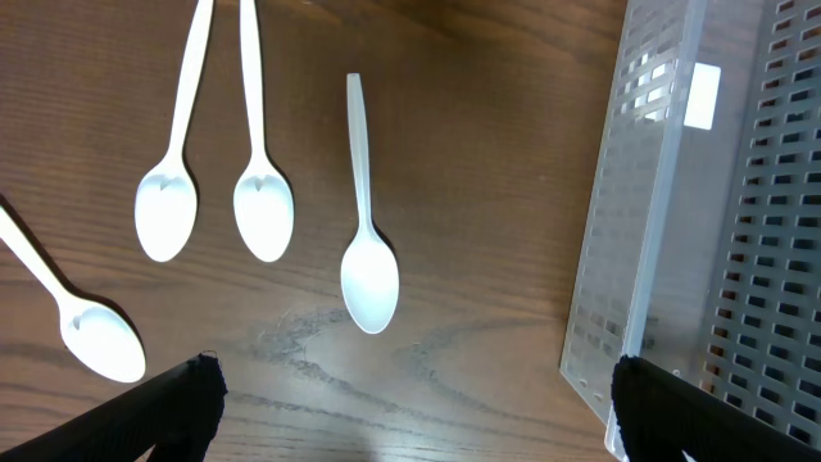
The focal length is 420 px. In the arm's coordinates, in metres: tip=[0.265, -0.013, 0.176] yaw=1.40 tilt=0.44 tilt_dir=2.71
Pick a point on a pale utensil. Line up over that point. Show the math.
Pale utensil: pixel (368, 275)
Where the gripper would land: (380, 273)
Gap right in the picture ≈ -0.008 m
Gap up in the picture ≈ -0.001 m
Picture right, in the arm's axes = (cos(yaw), sin(yaw)) = (cos(1.40), sin(1.40)) = (0.170, 0.985)
Picture up, in the arm's axes = (-sin(yaw), cos(yaw)) = (-0.985, 0.170)
Move = gap right * picture right + gap up * picture up = -0.008 * (0.170, 0.985) + (-0.001) * (-0.985, 0.170) = (0.000, -0.008) m
Goal = tip + move = (0.265, -0.013) + (0.000, -0.008) = (0.265, -0.021) m
Distance to move = sqrt(0.000^2 + (-0.008)^2) = 0.008 m
Already lined up (within 0.02 m)? 0.008 < 0.02, so yes
